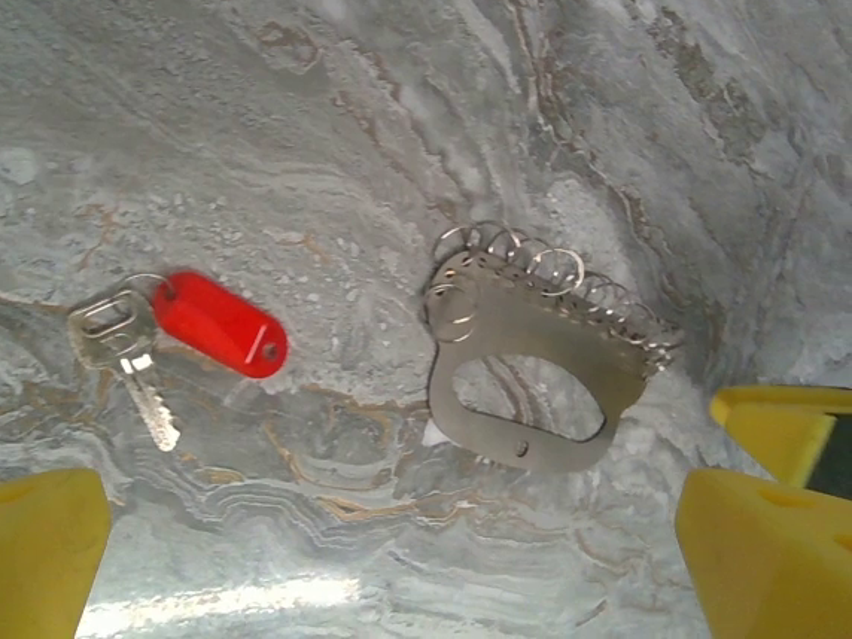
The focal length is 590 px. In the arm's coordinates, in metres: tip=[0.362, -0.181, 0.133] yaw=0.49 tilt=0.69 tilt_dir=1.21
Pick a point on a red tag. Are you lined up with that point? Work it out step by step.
Red tag: at (194, 310)
Going straight down, the gripper lands at: (204, 384)
Offset right in the image ≈ -0.005 m
Offset up in the image ≈ 0.025 m
Image right, in the arm's axes = (cos(yaw), sin(yaw)) = (cos(0.49), sin(0.49)) = (0.882, 0.471)
Image up, in the arm's axes = (-sin(yaw), cos(yaw)) = (-0.471, 0.882)
Move = offset right * image right + offset up * image up = -0.005 * (0.882, 0.471) + 0.025 * (-0.471, 0.882) = (-0.016, 0.020) m
Goal = tip + move = (0.362, -0.181) + (-0.016, 0.020) = (0.346, -0.161) m
Distance to move = sqrt((-0.016)^2 + 0.020^2) = 0.026 m
Lined up (within 0.02 m)? 0.026 >= 0.02, so no
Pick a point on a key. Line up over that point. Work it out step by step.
Key: at (112, 329)
Going straight down, the gripper lands at: (204, 384)
Offset right in the image ≈ -0.028 m
Offset up in the image ≈ 0.020 m
Image right, in the arm's axes = (cos(yaw), sin(yaw)) = (cos(0.49), sin(0.49)) = (0.882, 0.471)
Image up, in the arm's axes = (-sin(yaw), cos(yaw)) = (-0.471, 0.882)
Move = offset right * image right + offset up * image up = -0.028 * (0.882, 0.471) + 0.020 * (-0.471, 0.882) = (-0.034, 0.004) m
Goal = tip + move = (0.362, -0.181) + (-0.034, 0.004) = (0.328, -0.177) m
Distance to move = sqrt((-0.034)^2 + 0.004^2) = 0.034 m
Lined up before moving (within 0.02 m)? 0.034 >= 0.02, so no
